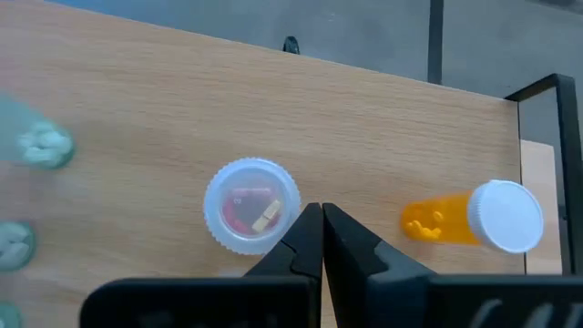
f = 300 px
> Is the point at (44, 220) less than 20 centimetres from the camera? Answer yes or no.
yes
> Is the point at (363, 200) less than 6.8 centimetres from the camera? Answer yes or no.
no
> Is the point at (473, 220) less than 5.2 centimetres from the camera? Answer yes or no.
no
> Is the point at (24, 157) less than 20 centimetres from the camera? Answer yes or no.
yes
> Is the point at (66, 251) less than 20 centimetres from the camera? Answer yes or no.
yes
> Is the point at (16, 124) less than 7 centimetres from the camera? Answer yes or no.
no
